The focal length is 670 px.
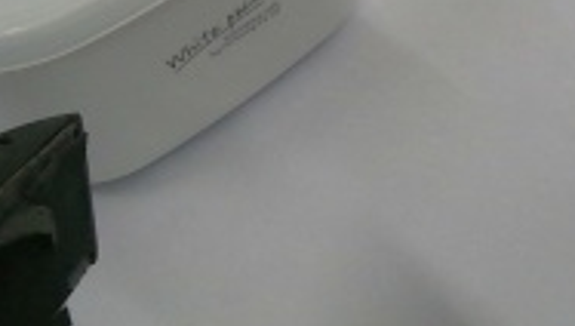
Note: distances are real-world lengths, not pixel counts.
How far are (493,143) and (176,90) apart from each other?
79 mm

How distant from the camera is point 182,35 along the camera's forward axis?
0.14 metres

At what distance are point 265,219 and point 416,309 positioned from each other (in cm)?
4.1

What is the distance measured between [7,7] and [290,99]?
0.08m

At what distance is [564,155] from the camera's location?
0.16 meters

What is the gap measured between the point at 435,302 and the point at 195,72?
0.246ft

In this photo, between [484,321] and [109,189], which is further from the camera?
[109,189]

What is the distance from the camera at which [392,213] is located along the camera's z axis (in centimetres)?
16.1

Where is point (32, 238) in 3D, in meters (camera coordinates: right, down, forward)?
(-0.029, 0.008, 0.079)

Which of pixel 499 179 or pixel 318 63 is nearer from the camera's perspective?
pixel 499 179

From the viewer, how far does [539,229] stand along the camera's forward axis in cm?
15.5

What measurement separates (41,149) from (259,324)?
0.268 feet

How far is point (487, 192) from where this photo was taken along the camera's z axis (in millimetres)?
161

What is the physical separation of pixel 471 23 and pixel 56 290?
0.14 m

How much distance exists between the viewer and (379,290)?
0.500 ft

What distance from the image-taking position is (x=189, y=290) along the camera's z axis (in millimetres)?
157

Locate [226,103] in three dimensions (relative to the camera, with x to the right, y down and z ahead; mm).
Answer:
(-15, -15, 171)

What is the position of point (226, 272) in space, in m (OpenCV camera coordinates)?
(-0.014, 0.025, 0.158)

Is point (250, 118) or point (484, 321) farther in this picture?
point (250, 118)

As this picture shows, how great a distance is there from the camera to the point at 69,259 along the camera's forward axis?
3.45 inches

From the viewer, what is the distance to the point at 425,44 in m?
0.18
